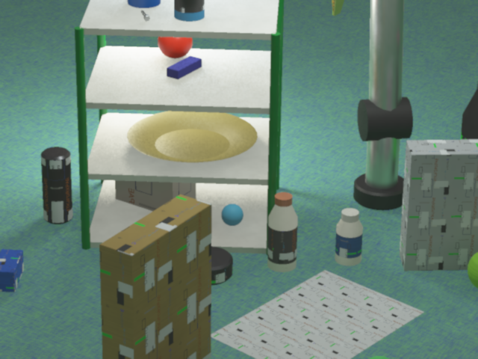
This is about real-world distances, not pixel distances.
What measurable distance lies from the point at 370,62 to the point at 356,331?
1.841ft

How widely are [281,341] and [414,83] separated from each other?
113.9cm

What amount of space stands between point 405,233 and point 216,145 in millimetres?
383

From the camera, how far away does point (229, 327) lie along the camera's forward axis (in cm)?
263.9

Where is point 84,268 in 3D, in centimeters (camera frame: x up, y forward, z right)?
(-15.4, 281.1, -26.5)

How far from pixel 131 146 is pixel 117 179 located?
11.7 cm

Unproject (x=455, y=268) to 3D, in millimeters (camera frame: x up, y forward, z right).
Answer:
(-153, 2820, 374)

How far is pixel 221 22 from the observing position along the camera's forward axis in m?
2.735

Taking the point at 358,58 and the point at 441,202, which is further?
the point at 358,58

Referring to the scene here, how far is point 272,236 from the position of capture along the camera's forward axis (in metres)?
2.787

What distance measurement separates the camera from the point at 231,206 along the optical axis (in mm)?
2923

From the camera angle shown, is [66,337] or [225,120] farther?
[225,120]

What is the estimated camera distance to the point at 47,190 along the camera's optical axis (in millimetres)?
2931

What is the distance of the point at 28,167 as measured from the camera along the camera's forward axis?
3175mm

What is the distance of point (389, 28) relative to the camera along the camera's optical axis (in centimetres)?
291.3

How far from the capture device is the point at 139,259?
2.311 meters

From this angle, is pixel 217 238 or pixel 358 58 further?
pixel 358 58
